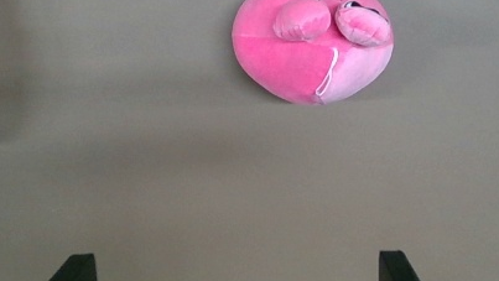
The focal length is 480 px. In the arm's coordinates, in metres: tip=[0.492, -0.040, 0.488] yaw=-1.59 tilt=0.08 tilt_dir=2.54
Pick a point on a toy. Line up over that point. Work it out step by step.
Toy: at (312, 36)
Going straight down, the gripper lands at: (271, 78)
Error right in the image ≈ 0.043 m
Error up in the image ≈ 0.053 m
Image right, in the arm's axes = (cos(yaw), sin(yaw)) = (cos(-1.59), sin(-1.59)) = (-0.019, -1.000)
Image up, in the arm's axes = (-sin(yaw), cos(yaw)) = (1.000, -0.019)
Move = error right * image right + error up * image up = 0.043 * (-0.019, -1.000) + 0.053 * (1.000, -0.019) = (0.052, -0.044) m
New position = tip + move = (0.492, -0.040) + (0.052, -0.044) = (0.544, -0.084) m
Distance to move = sqrt(0.052^2 + (-0.044)^2) = 0.068 m
Lined up before the move (within 0.02 m)? 0.068 >= 0.02, so no
